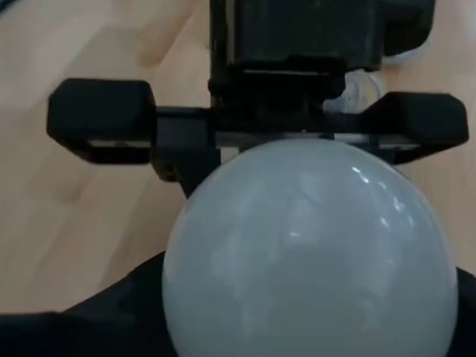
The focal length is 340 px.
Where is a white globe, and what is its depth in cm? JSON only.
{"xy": [310, 276], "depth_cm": 6.0}
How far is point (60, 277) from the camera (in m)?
0.205
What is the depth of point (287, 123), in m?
0.153
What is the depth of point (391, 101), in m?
0.158
